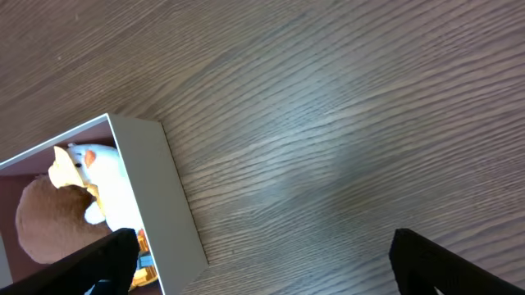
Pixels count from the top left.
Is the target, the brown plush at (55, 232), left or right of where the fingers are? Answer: left
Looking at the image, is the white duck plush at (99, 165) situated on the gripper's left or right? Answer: left
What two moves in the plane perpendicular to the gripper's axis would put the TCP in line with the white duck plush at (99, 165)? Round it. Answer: 7 inches to the left, 3 inches down
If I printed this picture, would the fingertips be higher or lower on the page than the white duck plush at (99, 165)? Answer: lower
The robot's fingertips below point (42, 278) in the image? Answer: no
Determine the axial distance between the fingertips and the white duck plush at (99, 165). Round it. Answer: 7 inches
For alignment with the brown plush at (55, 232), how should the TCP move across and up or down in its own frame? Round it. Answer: 9 inches to the left, 5 inches down
